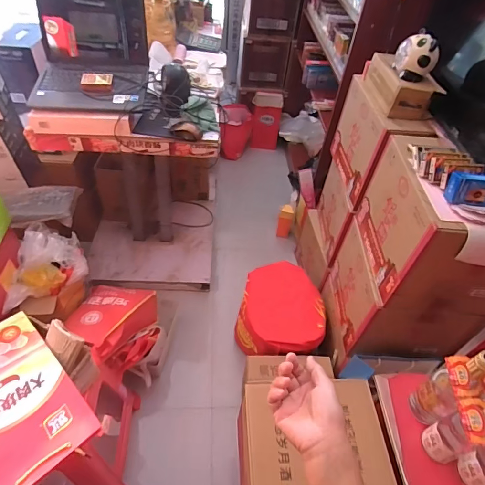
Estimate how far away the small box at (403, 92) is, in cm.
112.3
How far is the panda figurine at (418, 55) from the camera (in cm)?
103.9
